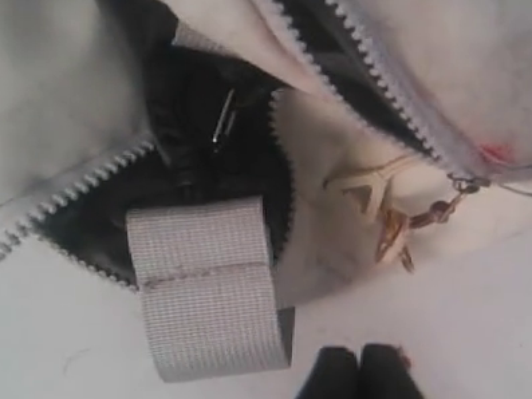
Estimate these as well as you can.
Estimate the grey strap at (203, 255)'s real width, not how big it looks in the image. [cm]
For the grey strap at (203, 255), the width is 3.4 cm.
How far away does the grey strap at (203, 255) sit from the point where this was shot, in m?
In camera coordinates, the grey strap at (203, 255) has a depth of 0.179 m.
